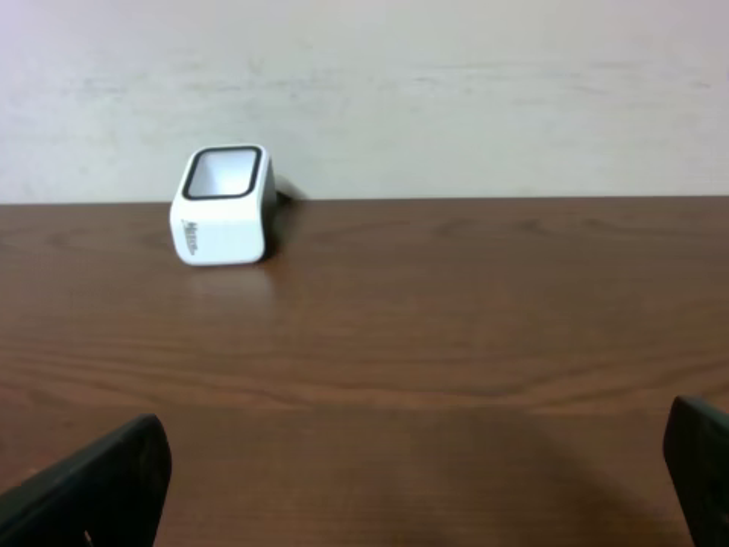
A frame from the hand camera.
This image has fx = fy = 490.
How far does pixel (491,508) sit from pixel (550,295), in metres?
0.208
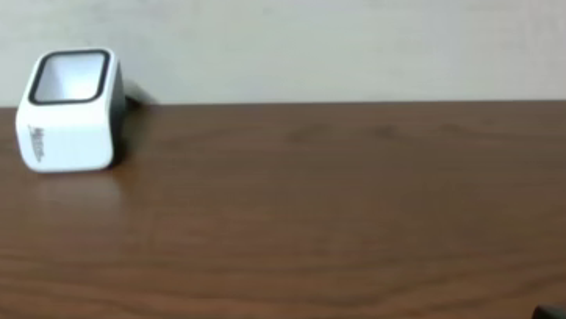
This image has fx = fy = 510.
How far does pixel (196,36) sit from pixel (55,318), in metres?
0.356
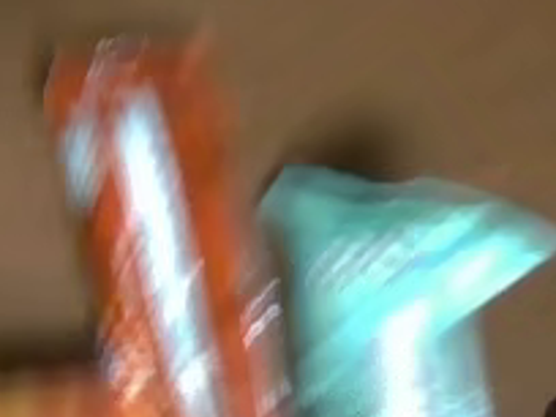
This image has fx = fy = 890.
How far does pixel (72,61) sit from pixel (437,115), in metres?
0.148
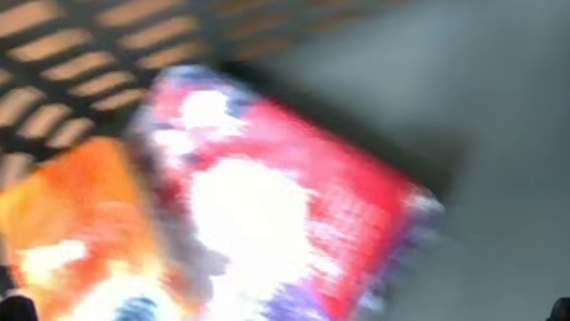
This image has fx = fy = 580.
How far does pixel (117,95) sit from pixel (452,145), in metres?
0.162
